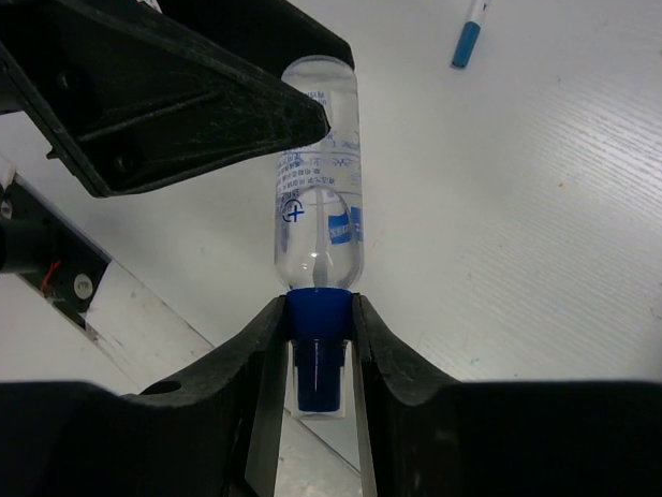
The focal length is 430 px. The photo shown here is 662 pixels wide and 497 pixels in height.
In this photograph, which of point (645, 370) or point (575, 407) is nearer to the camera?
point (575, 407)

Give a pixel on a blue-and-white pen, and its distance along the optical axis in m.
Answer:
[470, 25], 0.313 m

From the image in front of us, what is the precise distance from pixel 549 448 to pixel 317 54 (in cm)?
17.5

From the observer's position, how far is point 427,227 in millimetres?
339

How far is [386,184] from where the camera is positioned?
0.35 metres

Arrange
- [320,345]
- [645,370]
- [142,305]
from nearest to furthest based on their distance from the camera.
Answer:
1. [320,345]
2. [645,370]
3. [142,305]

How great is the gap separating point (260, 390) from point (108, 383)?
0.49 m

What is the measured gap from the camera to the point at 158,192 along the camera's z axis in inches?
17.94

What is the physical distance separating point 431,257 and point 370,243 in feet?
0.17

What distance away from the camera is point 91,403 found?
0.119ft

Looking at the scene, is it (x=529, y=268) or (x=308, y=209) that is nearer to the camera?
(x=308, y=209)

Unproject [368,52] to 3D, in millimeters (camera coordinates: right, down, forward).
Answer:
(32, -165, 354)

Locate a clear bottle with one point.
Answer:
(318, 203)

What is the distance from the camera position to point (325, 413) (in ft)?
0.44

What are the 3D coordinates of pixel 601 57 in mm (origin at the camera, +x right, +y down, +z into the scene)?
(186, -131, 286)

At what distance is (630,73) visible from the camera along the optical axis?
0.28 metres

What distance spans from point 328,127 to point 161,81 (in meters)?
0.06

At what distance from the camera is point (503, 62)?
31.2 centimetres

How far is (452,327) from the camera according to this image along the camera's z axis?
333mm
